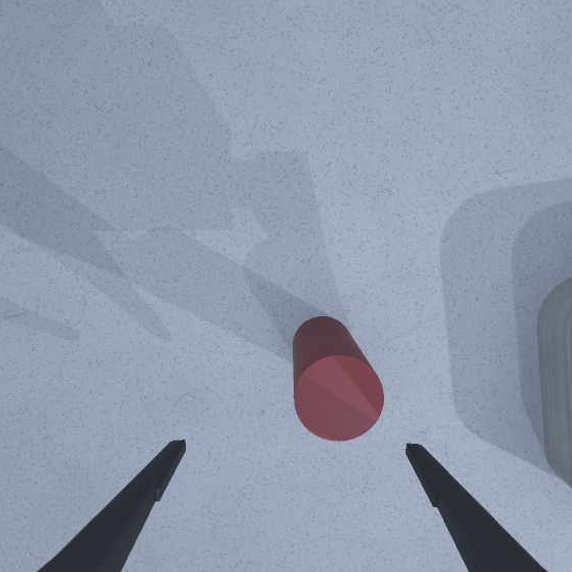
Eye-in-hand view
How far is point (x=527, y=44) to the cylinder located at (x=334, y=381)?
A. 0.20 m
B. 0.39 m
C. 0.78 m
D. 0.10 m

A

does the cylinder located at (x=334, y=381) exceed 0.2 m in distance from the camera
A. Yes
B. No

B

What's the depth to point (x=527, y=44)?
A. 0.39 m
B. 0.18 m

B

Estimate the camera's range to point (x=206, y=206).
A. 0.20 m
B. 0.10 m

A

